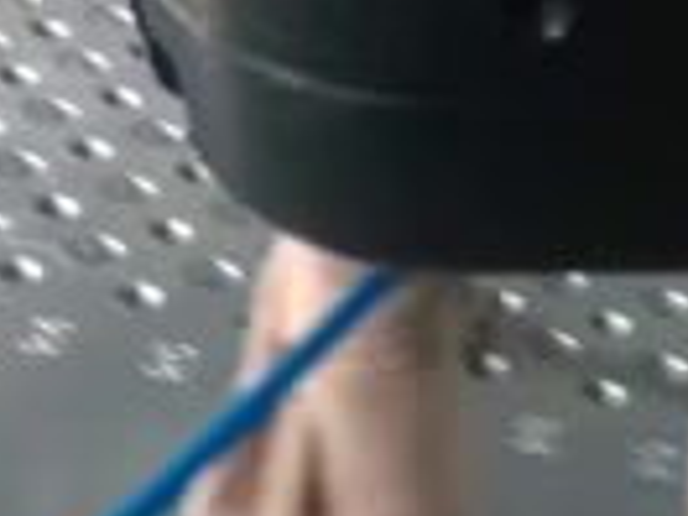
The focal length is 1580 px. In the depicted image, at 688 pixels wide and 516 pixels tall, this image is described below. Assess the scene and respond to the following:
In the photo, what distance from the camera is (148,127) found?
0.313 meters

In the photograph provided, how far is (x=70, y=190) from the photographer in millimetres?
291

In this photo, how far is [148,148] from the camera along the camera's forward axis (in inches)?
11.99

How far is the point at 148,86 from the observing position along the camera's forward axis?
1.061ft

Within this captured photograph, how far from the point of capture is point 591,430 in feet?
0.838

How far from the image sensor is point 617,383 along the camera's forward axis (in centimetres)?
26.7

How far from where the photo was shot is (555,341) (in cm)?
27.3

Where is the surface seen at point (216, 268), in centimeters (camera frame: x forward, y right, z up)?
(27.9, -2.2, -0.2)

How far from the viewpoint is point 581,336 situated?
0.903 feet

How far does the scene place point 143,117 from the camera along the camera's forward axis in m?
0.314
